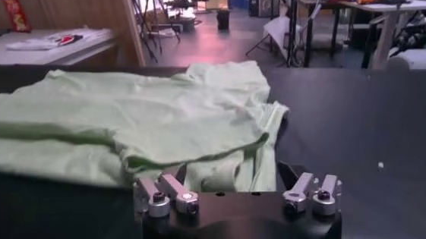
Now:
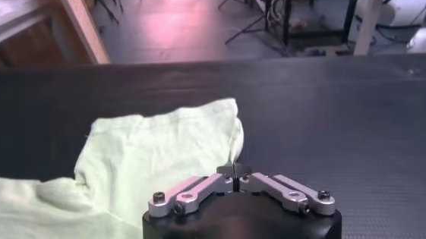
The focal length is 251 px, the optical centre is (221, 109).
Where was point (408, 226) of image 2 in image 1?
[341, 133]
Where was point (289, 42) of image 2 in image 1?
hidden
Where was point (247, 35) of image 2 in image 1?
hidden
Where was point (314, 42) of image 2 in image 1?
hidden
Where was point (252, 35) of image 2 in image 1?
hidden
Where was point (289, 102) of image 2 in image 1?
[289, 88]
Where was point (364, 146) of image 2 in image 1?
[329, 107]
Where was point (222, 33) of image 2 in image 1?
hidden
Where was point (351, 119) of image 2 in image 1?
[324, 96]
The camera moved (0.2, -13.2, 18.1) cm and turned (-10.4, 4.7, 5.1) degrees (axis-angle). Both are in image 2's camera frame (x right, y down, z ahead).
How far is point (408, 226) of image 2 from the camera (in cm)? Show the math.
Match in image 1: (341, 133)
Lens distortion: small
Without the rotation = (341, 133) rotated by (10.4, -4.7, -5.1) degrees = (316, 78)
Parallax in y = 78 - 226 = -148 px
Pixels from centre = 78 - 109 = -31 px
Depth = (focal length * move down - pixels from centre * move ahead) / parallax = (251 * (-13.2) - (-31) * 18.1) / (-148) = (-3313.2 - (-561.1)) / (-148) = -2752.1 / (-148) = 18.6 cm
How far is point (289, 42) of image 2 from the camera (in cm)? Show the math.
Match in image 1: hidden, so can't triangulate
Estimated depth ~ 225.4 cm
